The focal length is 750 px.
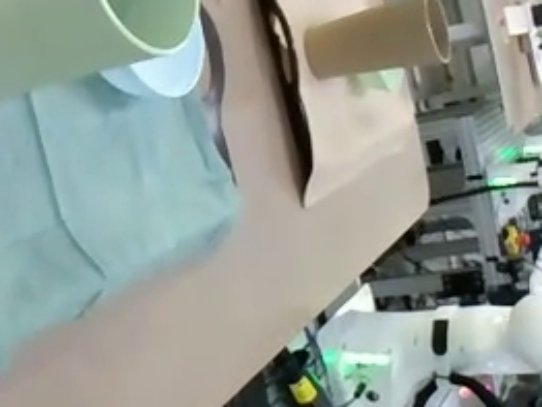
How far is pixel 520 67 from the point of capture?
2.54 meters

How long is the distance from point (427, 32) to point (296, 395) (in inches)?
20.45

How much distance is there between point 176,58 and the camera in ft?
1.84

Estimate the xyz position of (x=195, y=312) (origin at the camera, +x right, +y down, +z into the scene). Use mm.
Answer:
(-64, 92, 632)

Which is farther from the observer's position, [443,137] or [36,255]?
[443,137]

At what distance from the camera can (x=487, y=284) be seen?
102.79 inches

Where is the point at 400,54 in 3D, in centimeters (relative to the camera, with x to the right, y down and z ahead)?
(14.6, -17.2, 84.3)

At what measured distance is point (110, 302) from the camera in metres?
0.54

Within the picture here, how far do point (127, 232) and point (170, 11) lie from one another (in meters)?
0.21

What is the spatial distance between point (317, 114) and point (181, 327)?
0.36 meters

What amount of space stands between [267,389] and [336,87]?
1.351 feet

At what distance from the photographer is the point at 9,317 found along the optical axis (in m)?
0.42

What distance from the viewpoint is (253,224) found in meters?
0.74

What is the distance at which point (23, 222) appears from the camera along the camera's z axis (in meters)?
0.47

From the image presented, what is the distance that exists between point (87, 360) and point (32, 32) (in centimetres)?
25.7

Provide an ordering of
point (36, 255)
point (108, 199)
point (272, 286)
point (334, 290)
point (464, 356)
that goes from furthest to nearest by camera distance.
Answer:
point (464, 356), point (334, 290), point (272, 286), point (108, 199), point (36, 255)

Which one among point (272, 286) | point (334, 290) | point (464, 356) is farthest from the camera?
point (464, 356)

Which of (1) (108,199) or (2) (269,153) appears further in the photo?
(2) (269,153)

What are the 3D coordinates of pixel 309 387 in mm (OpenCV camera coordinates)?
(53, 253, 1017)

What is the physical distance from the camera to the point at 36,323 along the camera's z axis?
43.6cm

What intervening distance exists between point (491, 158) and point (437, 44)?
180.9cm

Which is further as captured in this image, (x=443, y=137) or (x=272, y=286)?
(x=443, y=137)

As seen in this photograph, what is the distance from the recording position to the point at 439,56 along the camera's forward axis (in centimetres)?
86.2
